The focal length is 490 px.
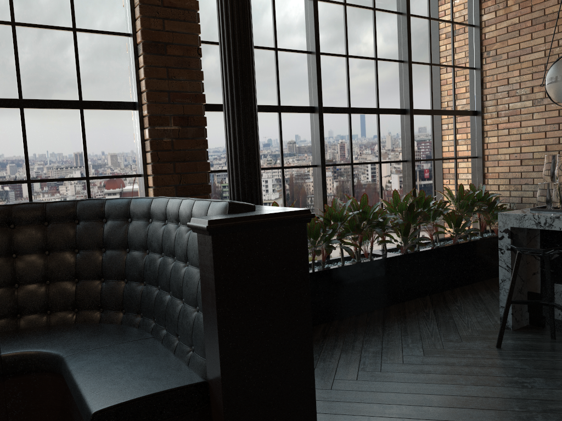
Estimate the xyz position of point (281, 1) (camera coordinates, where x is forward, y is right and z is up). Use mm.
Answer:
(4433, 7, 1902)

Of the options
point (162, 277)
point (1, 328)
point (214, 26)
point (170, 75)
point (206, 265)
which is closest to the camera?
point (206, 265)

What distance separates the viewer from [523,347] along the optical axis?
3365mm

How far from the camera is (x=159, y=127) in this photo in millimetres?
3690

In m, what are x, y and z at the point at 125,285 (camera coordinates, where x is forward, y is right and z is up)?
(2.78, -0.89, -0.43)

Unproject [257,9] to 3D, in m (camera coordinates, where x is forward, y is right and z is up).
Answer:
(4.30, -0.21, 1.78)

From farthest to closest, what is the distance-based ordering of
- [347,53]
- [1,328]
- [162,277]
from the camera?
[347,53]
[1,328]
[162,277]

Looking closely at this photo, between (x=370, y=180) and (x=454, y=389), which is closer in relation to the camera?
(x=454, y=389)

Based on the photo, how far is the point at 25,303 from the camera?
110 inches

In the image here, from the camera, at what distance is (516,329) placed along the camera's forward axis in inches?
146

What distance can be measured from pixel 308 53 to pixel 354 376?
297cm

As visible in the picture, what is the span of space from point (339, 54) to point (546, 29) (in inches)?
90.9

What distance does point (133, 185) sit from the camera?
12.4 feet

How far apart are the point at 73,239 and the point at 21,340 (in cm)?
63

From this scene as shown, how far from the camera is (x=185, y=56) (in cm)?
377

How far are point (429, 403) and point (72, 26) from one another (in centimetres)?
342

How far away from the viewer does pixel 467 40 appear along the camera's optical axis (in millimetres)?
5820

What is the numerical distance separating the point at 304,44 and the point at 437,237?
244 cm

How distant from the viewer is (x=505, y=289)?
3715mm

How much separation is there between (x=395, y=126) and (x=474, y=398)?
3.22 meters

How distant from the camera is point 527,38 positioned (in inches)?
211

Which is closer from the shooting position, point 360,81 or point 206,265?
point 206,265

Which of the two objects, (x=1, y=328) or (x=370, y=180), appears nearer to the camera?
(x=1, y=328)
